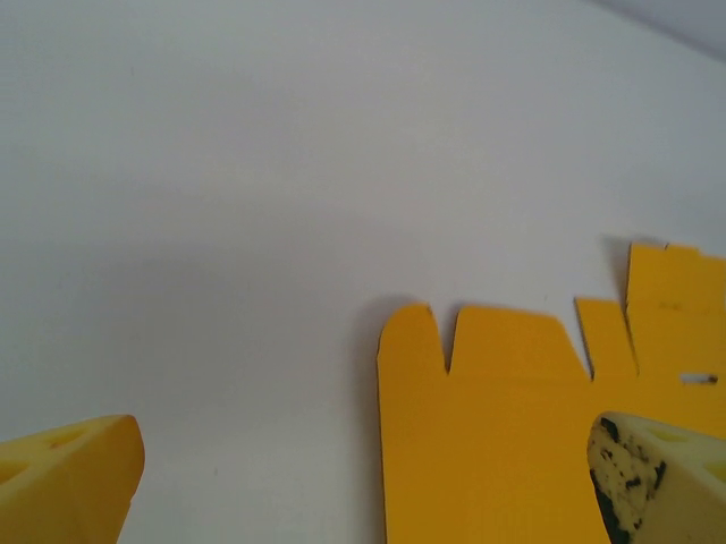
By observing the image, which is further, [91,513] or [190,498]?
[190,498]

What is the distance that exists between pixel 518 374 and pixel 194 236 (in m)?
0.18

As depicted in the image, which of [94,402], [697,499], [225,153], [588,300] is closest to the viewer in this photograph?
[697,499]

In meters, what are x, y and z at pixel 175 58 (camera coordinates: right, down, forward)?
(-0.095, -0.111, 0.228)

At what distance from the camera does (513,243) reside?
26.9 cm

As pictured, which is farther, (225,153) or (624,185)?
(624,185)

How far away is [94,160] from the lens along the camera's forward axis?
7.61 inches

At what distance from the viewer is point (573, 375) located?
0.25 metres

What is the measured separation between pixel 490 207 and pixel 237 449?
19.6 cm

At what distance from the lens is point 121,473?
8.7 cm

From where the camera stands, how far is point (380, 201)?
0.24 meters

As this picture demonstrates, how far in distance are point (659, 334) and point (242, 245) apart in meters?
0.27

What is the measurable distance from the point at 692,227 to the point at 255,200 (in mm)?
344

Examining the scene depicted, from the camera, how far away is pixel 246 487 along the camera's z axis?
16.9 centimetres

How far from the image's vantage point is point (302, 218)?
0.22 meters

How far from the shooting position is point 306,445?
0.599 feet

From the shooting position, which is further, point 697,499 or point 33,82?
point 33,82

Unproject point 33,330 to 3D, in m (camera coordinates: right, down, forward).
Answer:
(-0.120, 0.021, 0.162)

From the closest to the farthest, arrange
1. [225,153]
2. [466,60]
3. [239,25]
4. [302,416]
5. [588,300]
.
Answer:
[302,416]
[225,153]
[239,25]
[588,300]
[466,60]

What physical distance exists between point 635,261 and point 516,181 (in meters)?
0.10

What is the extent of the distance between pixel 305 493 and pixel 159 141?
6.67 inches

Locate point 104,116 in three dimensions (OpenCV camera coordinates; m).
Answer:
(-0.117, -0.072, 0.202)

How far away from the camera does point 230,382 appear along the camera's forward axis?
0.592ft
